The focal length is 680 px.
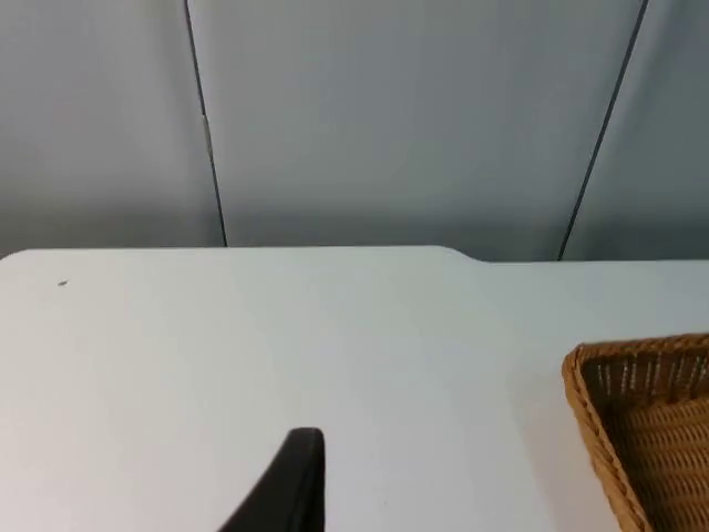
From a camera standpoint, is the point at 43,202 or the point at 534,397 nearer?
the point at 534,397

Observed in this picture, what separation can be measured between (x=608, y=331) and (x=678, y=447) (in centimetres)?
13.6

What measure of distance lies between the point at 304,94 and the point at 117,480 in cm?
38.0

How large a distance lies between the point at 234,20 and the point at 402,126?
0.621ft

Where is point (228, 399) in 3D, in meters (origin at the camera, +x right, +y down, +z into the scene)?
(-0.114, 0.106, 0.595)

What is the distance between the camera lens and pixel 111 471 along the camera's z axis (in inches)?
21.35

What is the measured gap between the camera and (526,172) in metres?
0.730

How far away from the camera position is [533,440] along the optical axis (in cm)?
57.7

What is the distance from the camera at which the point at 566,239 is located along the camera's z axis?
2.638 feet

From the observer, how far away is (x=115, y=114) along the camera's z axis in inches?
26.33

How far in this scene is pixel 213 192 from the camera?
29.30 inches

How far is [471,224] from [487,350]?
0.618 feet

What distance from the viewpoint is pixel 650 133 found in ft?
2.297

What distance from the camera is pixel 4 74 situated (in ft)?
2.085

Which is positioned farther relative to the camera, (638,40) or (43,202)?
(43,202)

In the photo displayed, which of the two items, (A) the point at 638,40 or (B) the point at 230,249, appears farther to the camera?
(B) the point at 230,249

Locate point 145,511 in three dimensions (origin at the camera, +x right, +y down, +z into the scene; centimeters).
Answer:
(-16.1, 17.7, 51.9)

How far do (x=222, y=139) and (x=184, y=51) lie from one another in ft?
0.312

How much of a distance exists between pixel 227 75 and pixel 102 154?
0.167 m

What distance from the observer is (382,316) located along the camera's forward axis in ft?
2.207

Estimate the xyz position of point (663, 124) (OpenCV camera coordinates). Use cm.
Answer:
(30.8, -15.5, 69.3)
